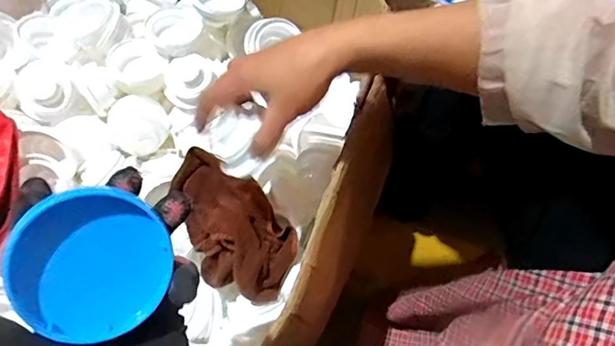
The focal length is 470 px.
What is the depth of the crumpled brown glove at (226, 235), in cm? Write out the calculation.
Opposite edges: (169, 190), (295, 260)
Real size ~ 15.3 cm
Apparent size = sqrt((295 - 169)**2 + (260 - 190)**2) = 144 px
Distance from the camera = focal length * real size / apparent size = 470 * 15.3 / 144 = 49.9 cm
